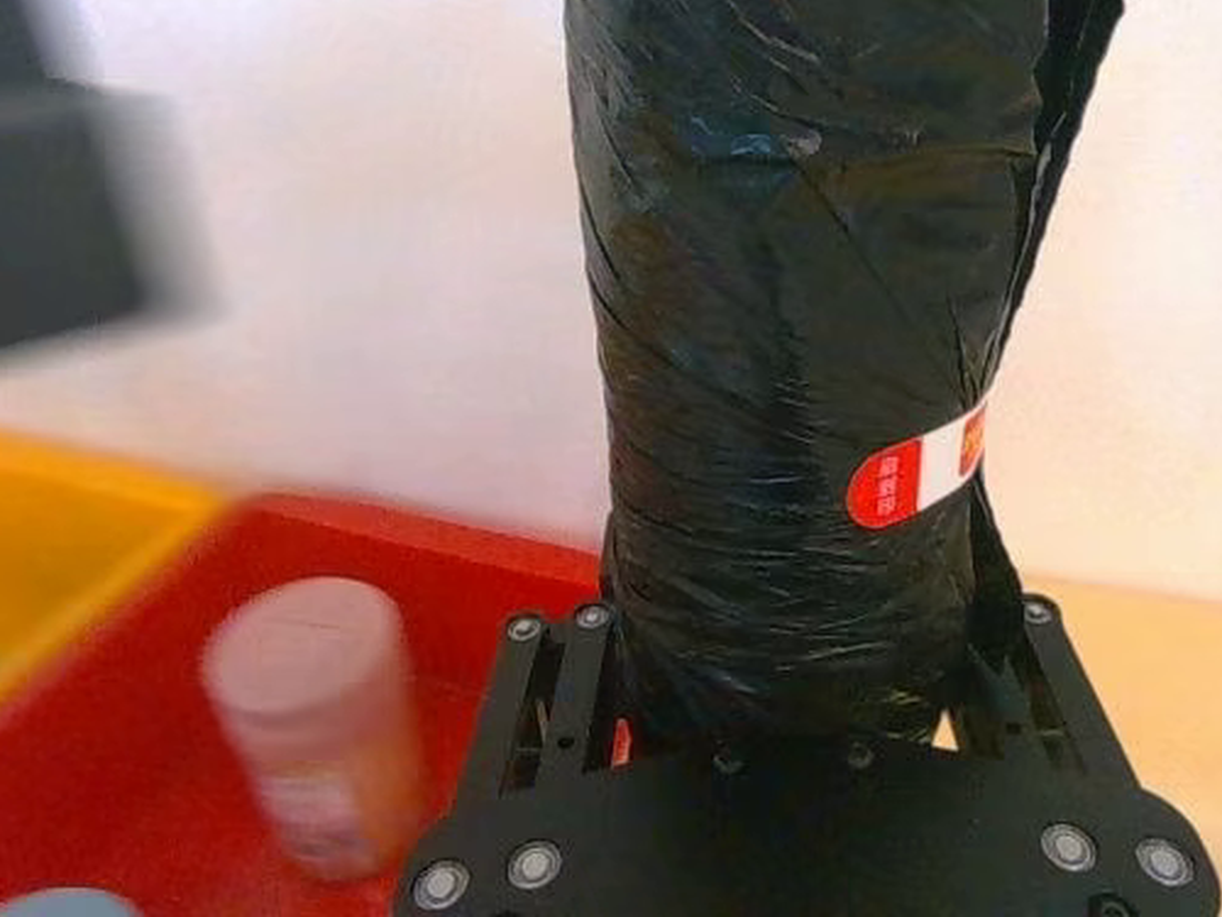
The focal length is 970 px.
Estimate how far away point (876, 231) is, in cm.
8.5
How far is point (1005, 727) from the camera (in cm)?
12.5
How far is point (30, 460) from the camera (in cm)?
37.7
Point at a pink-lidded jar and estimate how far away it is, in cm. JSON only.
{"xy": [304, 666], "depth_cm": 26.5}
